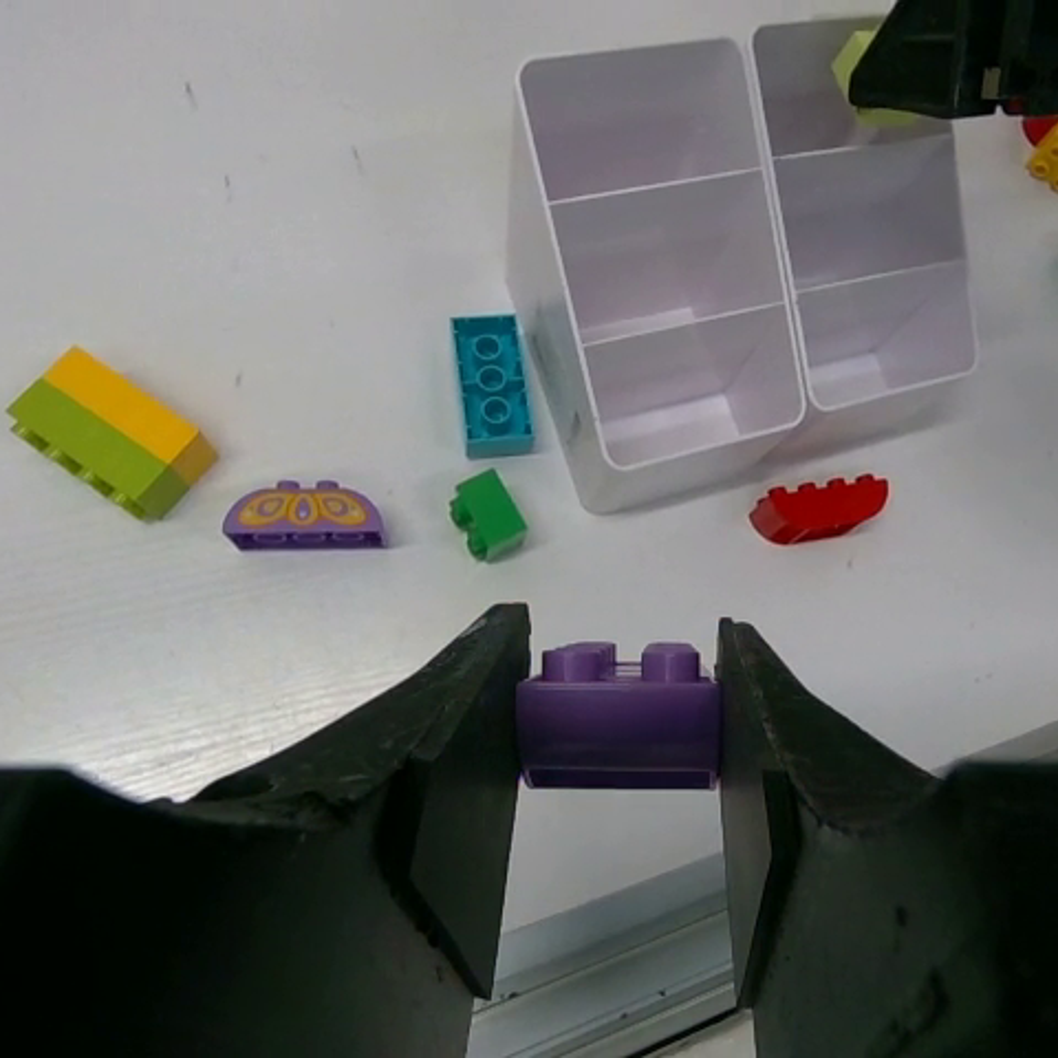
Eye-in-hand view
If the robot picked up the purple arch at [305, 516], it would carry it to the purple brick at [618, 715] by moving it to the right in the frame.
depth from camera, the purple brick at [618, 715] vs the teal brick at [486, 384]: closer
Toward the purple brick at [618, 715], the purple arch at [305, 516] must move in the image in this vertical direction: down.
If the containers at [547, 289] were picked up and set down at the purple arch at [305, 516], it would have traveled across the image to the left.
